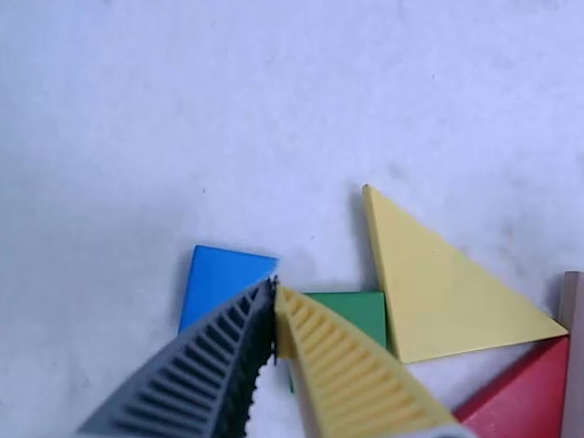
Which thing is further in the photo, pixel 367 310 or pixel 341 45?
pixel 341 45

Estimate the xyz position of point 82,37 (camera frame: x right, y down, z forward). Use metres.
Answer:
(-0.085, -0.073, 0.190)

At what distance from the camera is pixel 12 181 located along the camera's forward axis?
0.588 feet

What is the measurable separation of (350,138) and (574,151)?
98 mm

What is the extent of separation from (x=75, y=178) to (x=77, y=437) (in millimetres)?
125

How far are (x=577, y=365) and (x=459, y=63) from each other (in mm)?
131

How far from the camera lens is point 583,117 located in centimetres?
20.3

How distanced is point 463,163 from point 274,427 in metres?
0.128

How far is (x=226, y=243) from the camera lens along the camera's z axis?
0.182 m

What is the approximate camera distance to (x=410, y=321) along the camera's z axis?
175 millimetres

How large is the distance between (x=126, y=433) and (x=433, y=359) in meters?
0.132

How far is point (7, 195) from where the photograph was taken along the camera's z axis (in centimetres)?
17.8

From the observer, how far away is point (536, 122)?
0.201 meters

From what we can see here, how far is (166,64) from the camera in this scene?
7.53 inches

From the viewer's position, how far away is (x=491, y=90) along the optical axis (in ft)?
0.660

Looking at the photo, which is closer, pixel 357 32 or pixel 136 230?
pixel 136 230

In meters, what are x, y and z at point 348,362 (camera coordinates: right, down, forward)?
(0.012, 0.030, 0.099)

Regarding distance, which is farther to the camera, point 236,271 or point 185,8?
point 185,8

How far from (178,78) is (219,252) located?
0.074 metres

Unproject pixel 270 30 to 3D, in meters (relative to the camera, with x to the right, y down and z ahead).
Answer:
(-0.009, -0.080, 0.197)

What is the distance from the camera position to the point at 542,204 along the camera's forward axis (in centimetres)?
19.5
